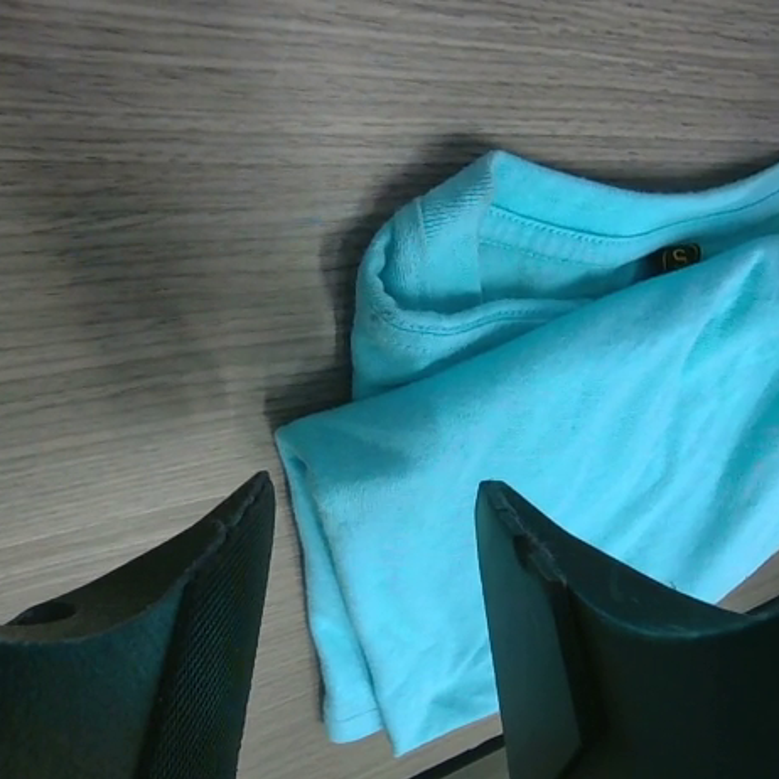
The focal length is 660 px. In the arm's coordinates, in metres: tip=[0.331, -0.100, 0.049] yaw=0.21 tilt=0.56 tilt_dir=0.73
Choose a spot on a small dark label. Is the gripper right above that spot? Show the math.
Small dark label: pixel (675, 257)
Spot straight below the gripper: (343, 444)
Offset right in the picture: about 0.117 m
Offset up in the picture: about 0.023 m
Picture right, in the arm's axes = (cos(yaw), sin(yaw)) = (cos(0.21), sin(0.21)) = (0.978, 0.208)
Picture up, in the arm's axes = (-sin(yaw), cos(yaw)) = (-0.208, 0.978)
Move = offset right * picture right + offset up * picture up = 0.117 * (0.978, 0.208) + 0.023 * (-0.208, 0.978) = (0.110, 0.047) m
Target = tip + move = (0.331, -0.100) + (0.110, 0.047) = (0.441, -0.053) m
Distance to move = sqrt(0.110^2 + 0.047^2) = 0.120 m
Lined up (within 0.02 m)? 0.120 >= 0.02, so no
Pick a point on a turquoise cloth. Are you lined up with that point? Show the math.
Turquoise cloth: pixel (665, 408)
Spot straight below the gripper: (343, 444)
Offset right in the picture: about 0.116 m
Offset up in the picture: about -0.026 m, ignoring height (the point only appears above the landing spot because of the viewpoint)
Picture right, in the arm's axes = (cos(yaw), sin(yaw)) = (cos(0.21), sin(0.21)) = (0.978, 0.208)
Picture up, in the arm's axes = (-sin(yaw), cos(yaw)) = (-0.208, 0.978)
Move = offset right * picture right + offset up * picture up = 0.116 * (0.978, 0.208) + (-0.026) * (-0.208, 0.978) = (0.119, -0.001) m
Target = tip + move = (0.331, -0.100) + (0.119, -0.001) = (0.450, -0.101) m
Distance to move = sqrt(0.119^2 + (-0.001)^2) = 0.119 m
Lined up (within 0.02 m)? 0.119 >= 0.02, so no
